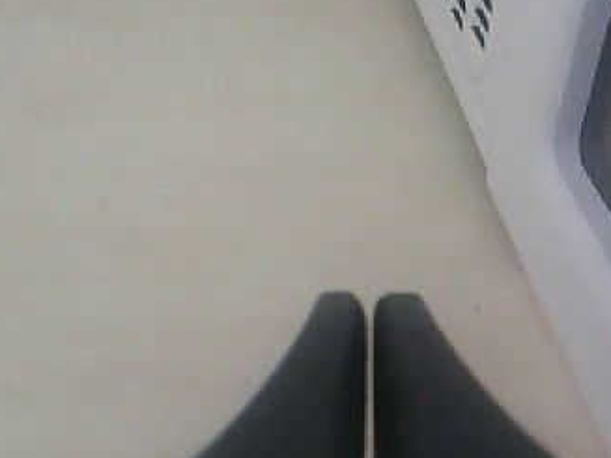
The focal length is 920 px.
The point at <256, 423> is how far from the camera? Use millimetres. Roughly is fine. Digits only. 84
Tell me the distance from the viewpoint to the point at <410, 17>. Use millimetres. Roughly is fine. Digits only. 593
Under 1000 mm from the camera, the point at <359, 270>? yes
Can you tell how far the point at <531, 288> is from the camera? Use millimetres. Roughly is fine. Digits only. 397
